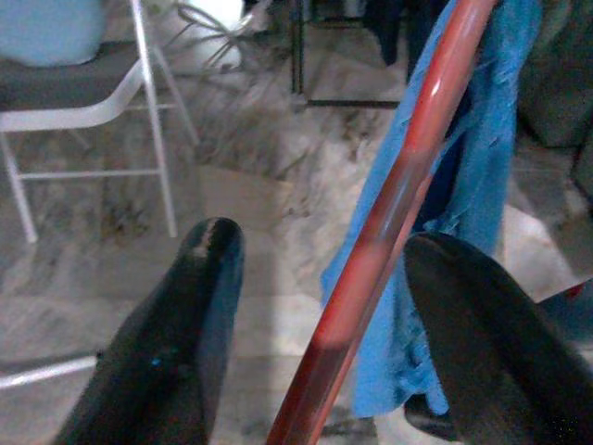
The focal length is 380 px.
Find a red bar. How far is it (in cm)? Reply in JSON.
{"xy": [330, 352], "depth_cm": 10.1}
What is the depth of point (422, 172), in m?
0.112
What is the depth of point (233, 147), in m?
1.256
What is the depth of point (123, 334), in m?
0.062
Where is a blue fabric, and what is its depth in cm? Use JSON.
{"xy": [44, 32], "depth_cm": 84.0}
